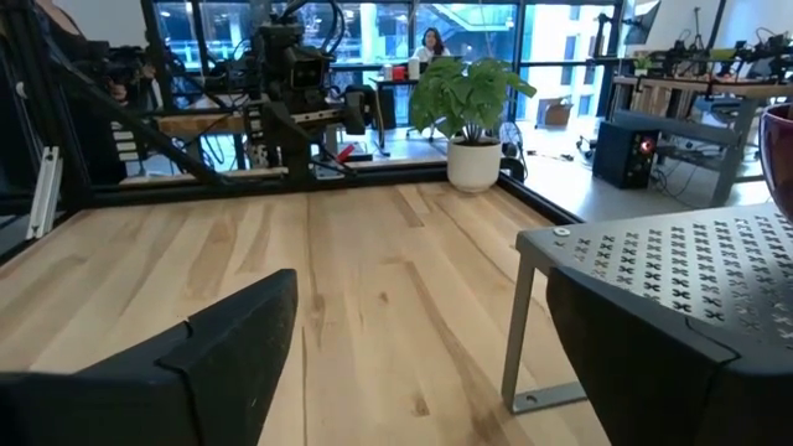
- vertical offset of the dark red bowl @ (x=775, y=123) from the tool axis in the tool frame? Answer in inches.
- Move the gripper 1.4 inches up.
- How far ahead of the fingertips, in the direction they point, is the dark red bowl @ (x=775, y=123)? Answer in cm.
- Looks like 7.8 centimeters.
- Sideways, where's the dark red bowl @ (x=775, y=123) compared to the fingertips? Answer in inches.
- I'd say 5.9 inches to the right.
